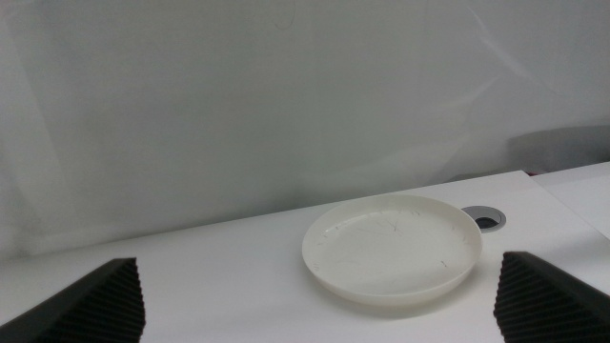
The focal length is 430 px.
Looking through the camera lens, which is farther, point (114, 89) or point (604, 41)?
point (604, 41)

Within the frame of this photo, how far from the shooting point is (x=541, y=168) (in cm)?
64.4

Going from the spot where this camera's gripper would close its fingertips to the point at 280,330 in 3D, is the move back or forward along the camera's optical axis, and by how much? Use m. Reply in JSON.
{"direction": "forward", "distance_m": 0.262}

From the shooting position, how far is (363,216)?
525 millimetres

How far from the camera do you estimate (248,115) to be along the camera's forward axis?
547mm

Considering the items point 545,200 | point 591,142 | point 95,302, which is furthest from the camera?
point 591,142

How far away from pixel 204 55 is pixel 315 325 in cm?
32.7

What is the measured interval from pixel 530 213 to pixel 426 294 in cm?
19.9

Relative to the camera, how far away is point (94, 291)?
9.7 centimetres

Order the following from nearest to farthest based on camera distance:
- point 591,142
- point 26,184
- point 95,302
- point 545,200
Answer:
point 95,302
point 545,200
point 26,184
point 591,142

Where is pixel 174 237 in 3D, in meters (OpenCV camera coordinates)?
(-0.163, 0.085, 0.570)

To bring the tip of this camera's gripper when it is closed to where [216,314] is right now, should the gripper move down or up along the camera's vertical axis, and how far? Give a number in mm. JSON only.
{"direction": "down", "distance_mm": 103}

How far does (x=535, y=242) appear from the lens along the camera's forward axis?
17.00 inches

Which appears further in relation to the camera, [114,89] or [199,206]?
[199,206]

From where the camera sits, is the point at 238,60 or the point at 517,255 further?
the point at 238,60

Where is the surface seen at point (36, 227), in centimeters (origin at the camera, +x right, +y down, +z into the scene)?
(-34.9, 7.1, 57.7)

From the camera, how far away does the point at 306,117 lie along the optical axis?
0.558 metres

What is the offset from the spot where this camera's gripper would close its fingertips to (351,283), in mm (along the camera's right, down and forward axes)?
(43, 74, 297)

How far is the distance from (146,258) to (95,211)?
108mm

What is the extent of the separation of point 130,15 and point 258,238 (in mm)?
296

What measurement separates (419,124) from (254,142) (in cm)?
22.5

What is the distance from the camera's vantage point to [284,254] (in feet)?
1.599

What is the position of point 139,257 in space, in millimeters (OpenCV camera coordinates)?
(-198, 105, 537)

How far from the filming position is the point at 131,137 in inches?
21.26

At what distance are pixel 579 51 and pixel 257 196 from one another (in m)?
0.476

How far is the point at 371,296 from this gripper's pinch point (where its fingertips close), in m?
0.267

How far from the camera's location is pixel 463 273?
373 mm
